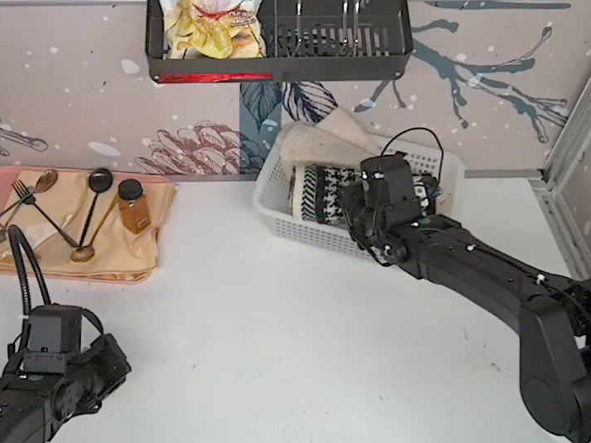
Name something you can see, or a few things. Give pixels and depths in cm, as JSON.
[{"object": "black ladle spoon", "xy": [101, 181], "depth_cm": 121.6}, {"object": "small amber spice bottle", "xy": [134, 216], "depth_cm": 109.9}, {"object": "black gold fork", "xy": [21, 191], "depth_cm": 120.2}]
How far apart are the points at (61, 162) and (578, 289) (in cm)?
98.5
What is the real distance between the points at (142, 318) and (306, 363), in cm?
29.3
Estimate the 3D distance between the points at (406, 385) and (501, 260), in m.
0.38
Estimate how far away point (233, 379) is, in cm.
94.8
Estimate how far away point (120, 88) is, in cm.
113.3
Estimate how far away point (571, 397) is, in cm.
52.9
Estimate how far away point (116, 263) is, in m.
1.08
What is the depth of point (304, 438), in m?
0.89
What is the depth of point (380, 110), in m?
1.18
